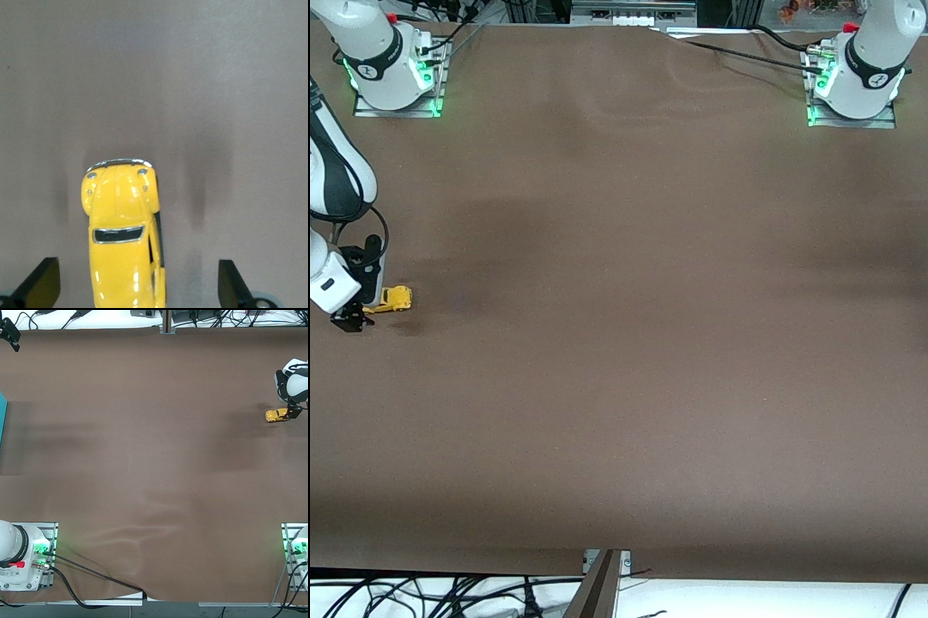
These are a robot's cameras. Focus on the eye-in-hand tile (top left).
<question>How far must the arm move sideways so the gripper is aligned with the yellow beetle car at 124,247, in metres? Leave out the unit. Positive means right.</question>
<answer>-0.009</answer>
<question>To point my fingers straight at the yellow beetle car at 124,247, up or down in my image?</question>
<answer>up</answer>
